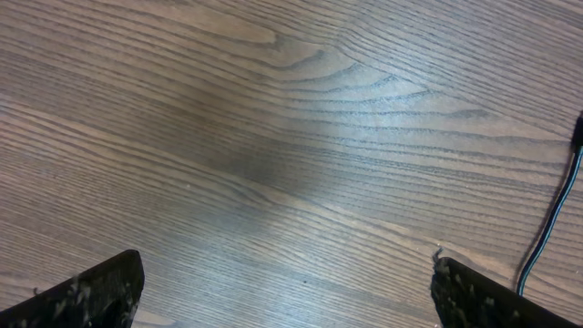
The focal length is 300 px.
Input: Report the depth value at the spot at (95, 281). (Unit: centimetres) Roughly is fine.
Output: about 7 cm
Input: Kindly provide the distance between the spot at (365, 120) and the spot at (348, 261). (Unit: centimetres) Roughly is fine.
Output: about 13 cm
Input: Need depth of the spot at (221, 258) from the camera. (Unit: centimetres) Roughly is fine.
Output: about 28 cm
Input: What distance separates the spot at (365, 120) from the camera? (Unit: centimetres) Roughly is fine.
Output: about 25 cm
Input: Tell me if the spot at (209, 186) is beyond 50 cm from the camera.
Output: no
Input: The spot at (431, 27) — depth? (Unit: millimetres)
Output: about 234 mm
